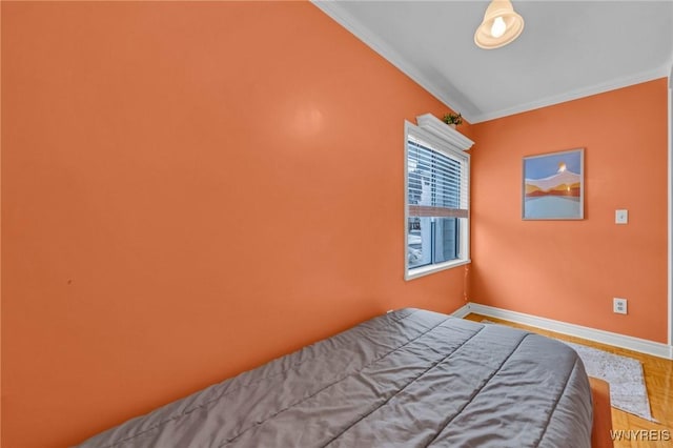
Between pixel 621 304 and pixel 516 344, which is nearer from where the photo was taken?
pixel 516 344

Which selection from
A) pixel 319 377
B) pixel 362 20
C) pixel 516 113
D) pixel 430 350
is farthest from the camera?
pixel 516 113

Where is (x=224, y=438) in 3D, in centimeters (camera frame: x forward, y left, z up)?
(74, 32, -60)

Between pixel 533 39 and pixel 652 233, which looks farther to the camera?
pixel 652 233

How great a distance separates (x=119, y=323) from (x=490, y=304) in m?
3.54

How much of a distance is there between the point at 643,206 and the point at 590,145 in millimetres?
694

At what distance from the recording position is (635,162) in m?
2.36

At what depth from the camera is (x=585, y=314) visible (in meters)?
2.60

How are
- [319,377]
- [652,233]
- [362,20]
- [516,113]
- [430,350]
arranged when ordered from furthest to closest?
[516,113] > [652,233] > [362,20] > [430,350] > [319,377]

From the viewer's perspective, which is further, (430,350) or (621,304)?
(621,304)

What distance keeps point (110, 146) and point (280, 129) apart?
70cm

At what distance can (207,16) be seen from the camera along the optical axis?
43.1 inches

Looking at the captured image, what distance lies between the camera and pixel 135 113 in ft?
2.98

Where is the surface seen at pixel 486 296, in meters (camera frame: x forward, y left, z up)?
(3.23, -1.83, -0.88)

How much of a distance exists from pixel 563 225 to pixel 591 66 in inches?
56.7

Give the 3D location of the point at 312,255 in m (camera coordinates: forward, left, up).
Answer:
(1.50, 0.13, -0.18)

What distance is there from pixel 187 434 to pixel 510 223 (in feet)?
11.1

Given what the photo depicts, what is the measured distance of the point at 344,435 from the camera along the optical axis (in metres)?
0.76

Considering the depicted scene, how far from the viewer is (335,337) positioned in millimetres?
1429

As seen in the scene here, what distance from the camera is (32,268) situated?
0.74 metres

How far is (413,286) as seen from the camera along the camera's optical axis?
234 cm

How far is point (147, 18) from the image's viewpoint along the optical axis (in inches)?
37.2

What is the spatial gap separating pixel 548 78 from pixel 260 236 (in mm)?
2902
